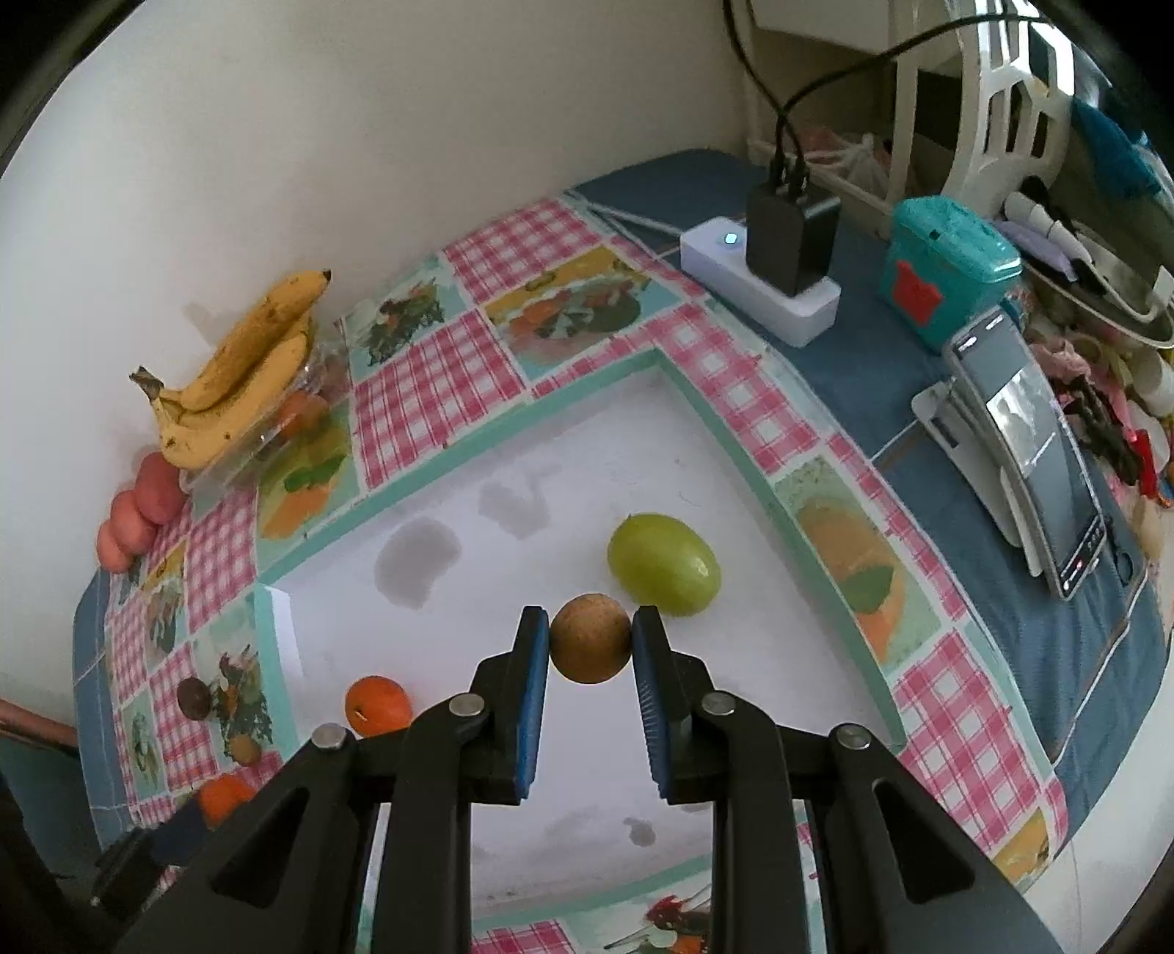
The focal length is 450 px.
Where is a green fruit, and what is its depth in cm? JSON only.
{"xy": [666, 568], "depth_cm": 17.8}
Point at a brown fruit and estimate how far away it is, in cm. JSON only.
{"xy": [593, 627], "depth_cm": 11.4}
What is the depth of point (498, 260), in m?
0.355
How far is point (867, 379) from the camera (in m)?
0.229
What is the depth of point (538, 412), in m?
0.238
